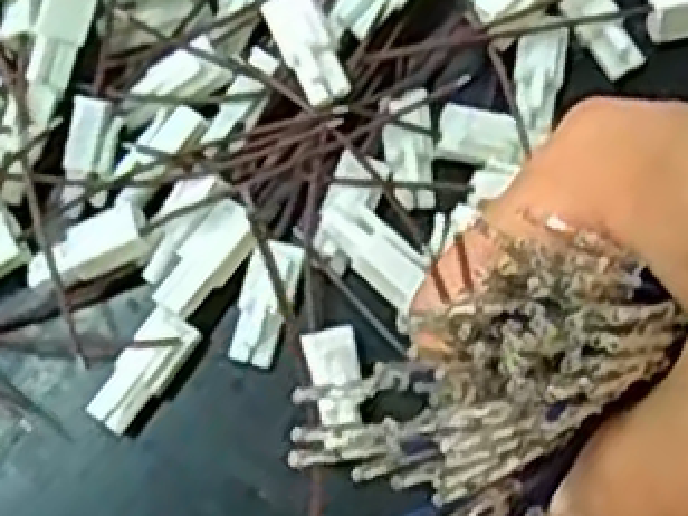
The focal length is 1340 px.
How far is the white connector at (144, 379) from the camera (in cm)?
26.6
